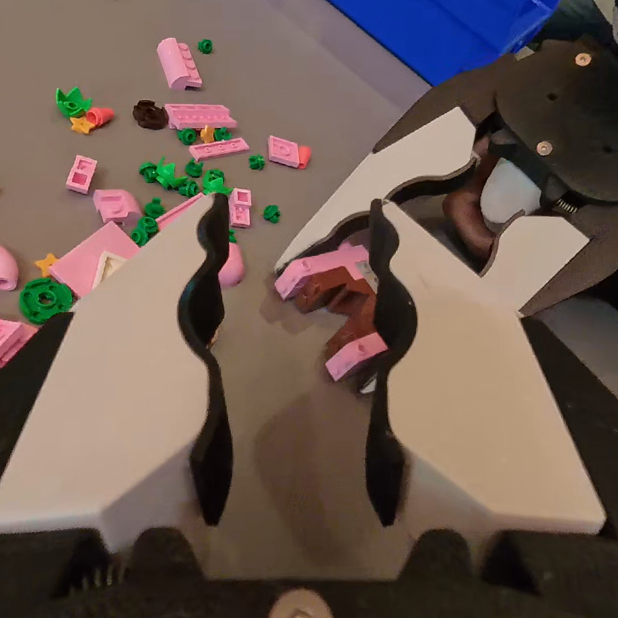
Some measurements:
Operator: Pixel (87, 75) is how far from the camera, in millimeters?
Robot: 250
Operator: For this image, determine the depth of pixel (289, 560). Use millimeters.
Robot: 177
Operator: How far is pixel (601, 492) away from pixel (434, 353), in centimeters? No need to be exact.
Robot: 3
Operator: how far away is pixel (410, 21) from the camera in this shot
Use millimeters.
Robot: 386
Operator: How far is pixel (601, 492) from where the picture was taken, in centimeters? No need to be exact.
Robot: 7
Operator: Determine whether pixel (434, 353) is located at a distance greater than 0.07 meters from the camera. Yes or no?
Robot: Yes.
